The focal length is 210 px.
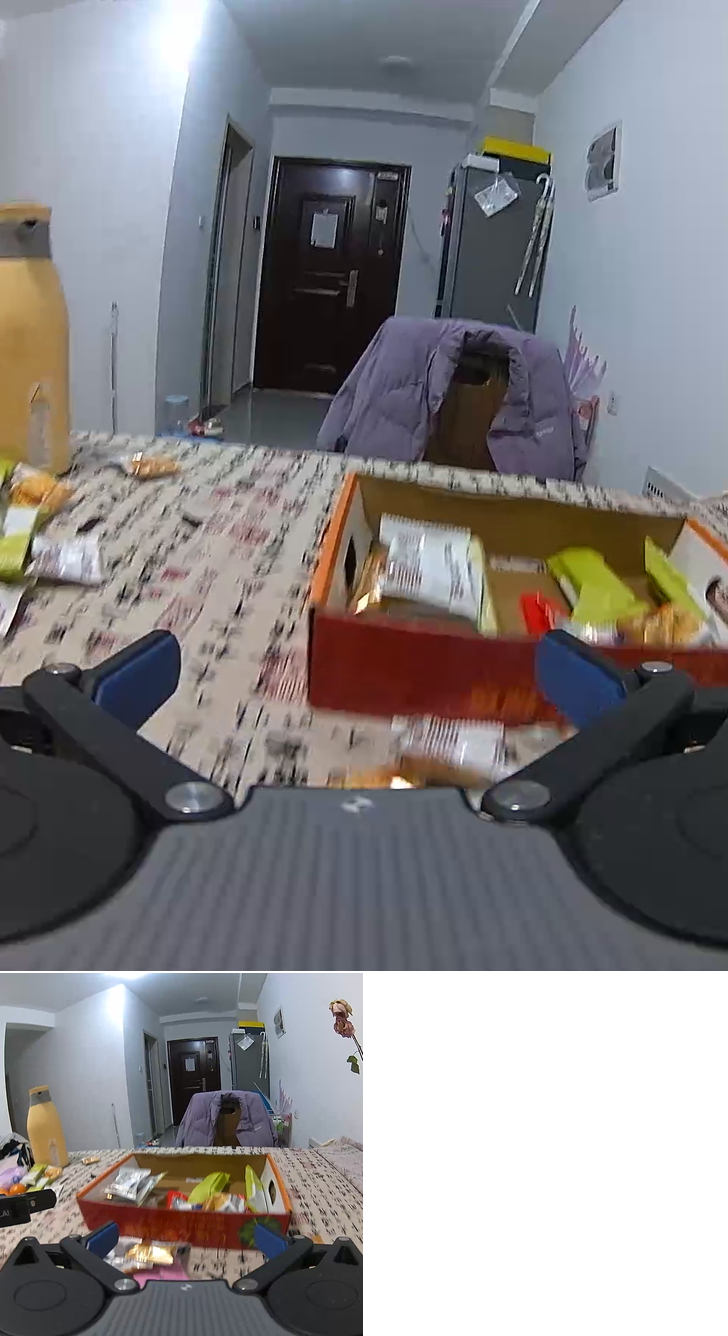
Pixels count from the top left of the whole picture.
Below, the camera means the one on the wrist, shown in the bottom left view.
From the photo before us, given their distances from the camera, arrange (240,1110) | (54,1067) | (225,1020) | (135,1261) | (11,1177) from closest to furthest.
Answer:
(135,1261)
(11,1177)
(240,1110)
(54,1067)
(225,1020)

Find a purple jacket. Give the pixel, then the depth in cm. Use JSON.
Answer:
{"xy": [254, 1121], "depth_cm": 116.8}

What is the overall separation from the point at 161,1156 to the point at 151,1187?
0.439 feet

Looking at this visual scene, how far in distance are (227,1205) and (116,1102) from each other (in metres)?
2.805

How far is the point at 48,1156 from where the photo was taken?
2.018 feet

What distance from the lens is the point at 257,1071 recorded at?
272.7 cm

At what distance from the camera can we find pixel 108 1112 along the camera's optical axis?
283.3 centimetres

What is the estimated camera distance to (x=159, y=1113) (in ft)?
13.556

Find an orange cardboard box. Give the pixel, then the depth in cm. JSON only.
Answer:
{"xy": [186, 1224], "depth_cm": 26.3}

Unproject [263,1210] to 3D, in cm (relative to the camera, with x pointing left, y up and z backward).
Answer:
(-12.9, -8.6, -29.9)

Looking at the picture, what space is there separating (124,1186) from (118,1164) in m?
0.101

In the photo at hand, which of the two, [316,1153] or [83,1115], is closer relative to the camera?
[316,1153]

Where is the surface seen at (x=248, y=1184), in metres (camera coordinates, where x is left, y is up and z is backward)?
(-0.125, -0.055, -0.371)

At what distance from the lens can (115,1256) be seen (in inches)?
8.91

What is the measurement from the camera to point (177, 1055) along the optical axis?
14.579 ft

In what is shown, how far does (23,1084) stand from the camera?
2914 millimetres

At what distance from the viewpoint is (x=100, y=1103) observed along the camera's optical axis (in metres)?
2.806

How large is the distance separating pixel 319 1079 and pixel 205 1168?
1.246 m

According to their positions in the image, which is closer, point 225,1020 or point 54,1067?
point 54,1067
